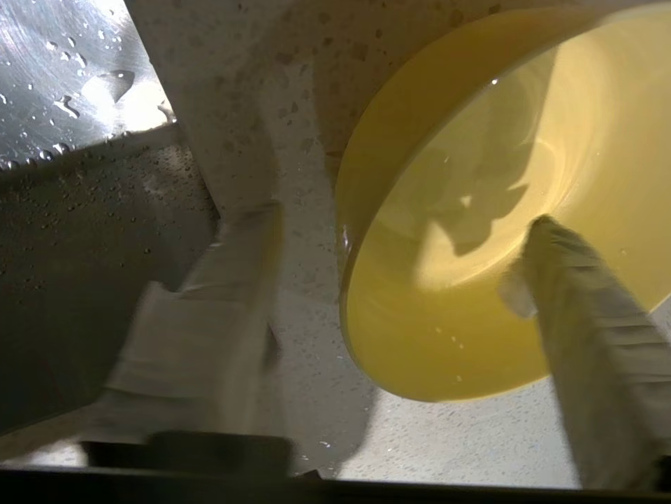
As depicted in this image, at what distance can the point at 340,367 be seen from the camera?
0.20 metres

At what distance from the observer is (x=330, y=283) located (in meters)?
0.17

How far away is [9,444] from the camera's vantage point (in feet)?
0.62

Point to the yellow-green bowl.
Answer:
[611, 140]

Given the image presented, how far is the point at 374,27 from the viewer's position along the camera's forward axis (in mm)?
125

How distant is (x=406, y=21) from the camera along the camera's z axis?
12.5 cm

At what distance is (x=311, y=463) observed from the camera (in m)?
0.24
